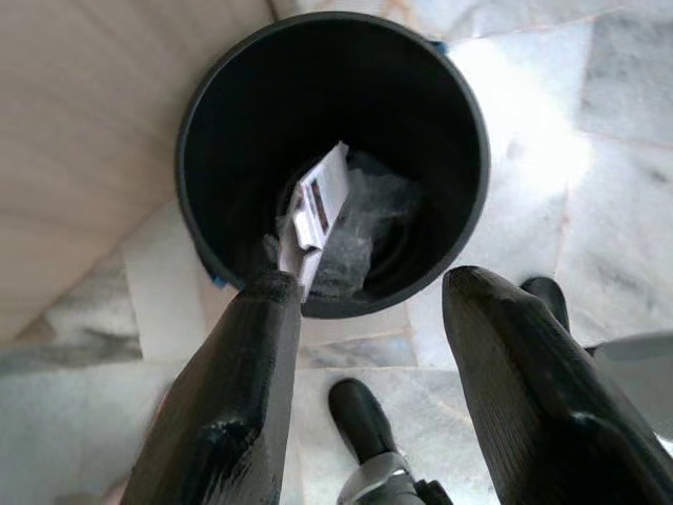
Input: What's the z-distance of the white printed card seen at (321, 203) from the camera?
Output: 39.4 cm
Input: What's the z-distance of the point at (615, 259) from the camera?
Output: 63.2 cm
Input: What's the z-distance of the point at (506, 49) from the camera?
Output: 66.8 cm
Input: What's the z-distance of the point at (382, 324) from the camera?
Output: 64.0 cm
